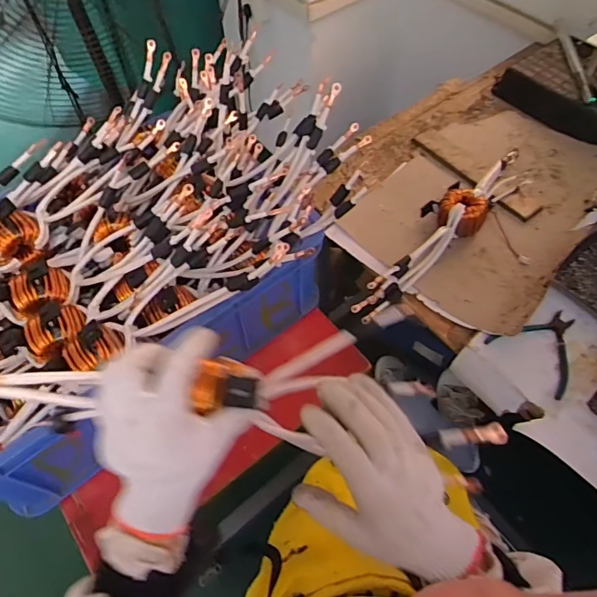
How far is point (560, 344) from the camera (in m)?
0.708
